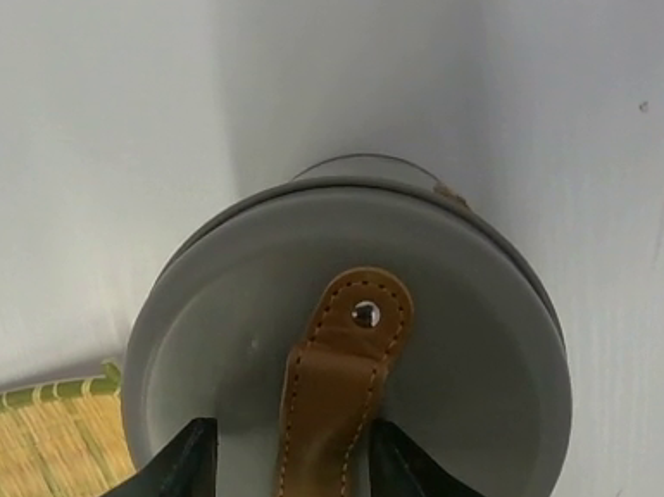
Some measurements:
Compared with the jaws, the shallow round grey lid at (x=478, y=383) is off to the right.
